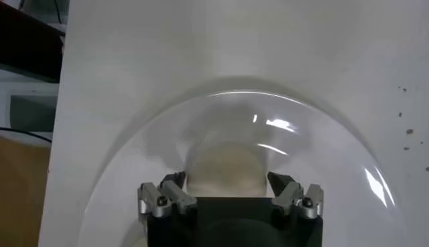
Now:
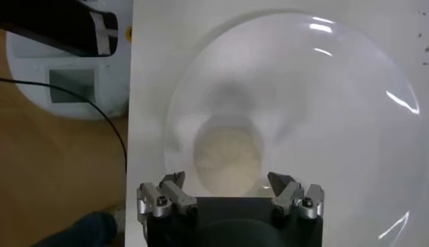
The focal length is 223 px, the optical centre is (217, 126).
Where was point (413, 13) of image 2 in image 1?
[392, 88]
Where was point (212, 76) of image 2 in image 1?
[150, 161]
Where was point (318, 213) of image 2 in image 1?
on the gripper
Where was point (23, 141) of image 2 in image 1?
out of view
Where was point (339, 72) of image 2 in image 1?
[307, 157]
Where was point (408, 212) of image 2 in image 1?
out of view
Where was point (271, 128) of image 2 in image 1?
hidden
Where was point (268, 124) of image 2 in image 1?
hidden
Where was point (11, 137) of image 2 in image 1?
out of view
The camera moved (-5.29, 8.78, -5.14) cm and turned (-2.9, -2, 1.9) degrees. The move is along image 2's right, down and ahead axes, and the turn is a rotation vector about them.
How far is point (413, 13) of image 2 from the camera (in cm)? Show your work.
Match in image 1: (392, 88)
Lens distortion: small
Corrected for the turn = (392, 88) rotated by (2.9, 2, -1.9) degrees = (405, 69)
Disparity in y = 69 - 13 = 56 px
Pixels from centre = 69 - 126 = -57 px
Depth = (focal length * move down - pixels from centre * move ahead) / disparity = (223 * 8.78 - (-57) * (-5.14)) / 56 = (1957.94 - 292.98) / 56 = 1664.96 / 56 = 29.7 cm
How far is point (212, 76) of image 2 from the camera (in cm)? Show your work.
Match in image 1: (150, 161)
Lens distortion: small
Corrected for the turn = (150, 161) rotated by (2.9, 2, -1.9) degrees = (160, 151)
Disparity in y = 151 - 76 = 75 px
Pixels from centre = 151 - 126 = 25 px
Depth = (focal length * move down - pixels from centre * move ahead) / disparity = (223 * 8.78 - 25 * (-5.14)) / 75 = (1957.94 - (-128.5)) / 75 = 2086.44 / 75 = 27.8 cm
